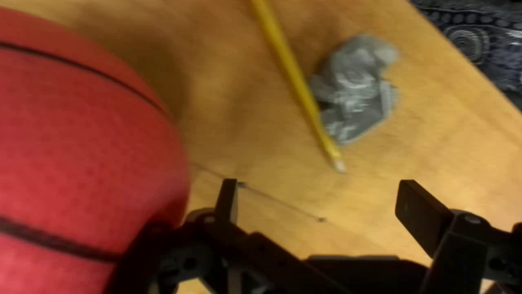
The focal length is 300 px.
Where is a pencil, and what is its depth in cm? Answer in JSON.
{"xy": [269, 23], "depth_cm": 14.9}
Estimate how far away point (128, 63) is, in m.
0.145
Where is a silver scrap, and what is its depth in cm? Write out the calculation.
Position in the image: (356, 96)
Endpoints: (335, 52), (383, 119)
Size in the image = √((383 - 335)² + (119 - 52)²) = 82 px
Physical size ≈ 4.5 cm
Depth = focal length × physical size / size in the image = 300 × 4.5 / 82 = 16.5 cm
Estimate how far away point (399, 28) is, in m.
0.177
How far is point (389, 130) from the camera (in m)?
0.203
